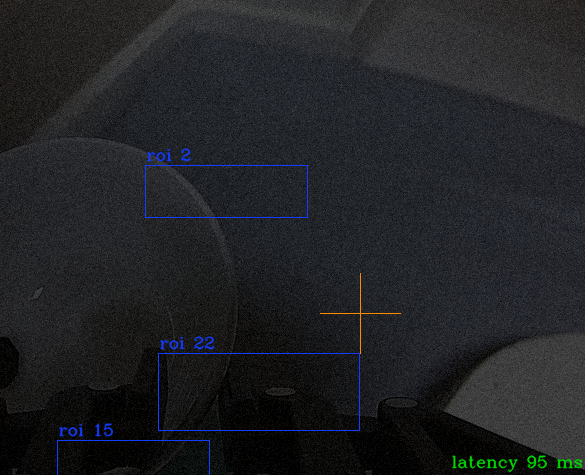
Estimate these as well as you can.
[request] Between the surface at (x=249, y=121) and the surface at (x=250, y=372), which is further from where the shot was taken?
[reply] the surface at (x=249, y=121)
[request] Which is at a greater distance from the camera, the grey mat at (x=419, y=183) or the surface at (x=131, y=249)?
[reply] the grey mat at (x=419, y=183)
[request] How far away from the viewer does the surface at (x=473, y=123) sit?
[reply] 403 millimetres
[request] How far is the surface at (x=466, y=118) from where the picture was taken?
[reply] 406 millimetres
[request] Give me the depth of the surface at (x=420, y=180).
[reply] 375 millimetres
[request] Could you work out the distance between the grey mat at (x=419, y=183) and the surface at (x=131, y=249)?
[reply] 250 millimetres
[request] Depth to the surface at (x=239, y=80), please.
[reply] 426 millimetres
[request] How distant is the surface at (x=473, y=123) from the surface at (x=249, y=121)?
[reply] 171 millimetres
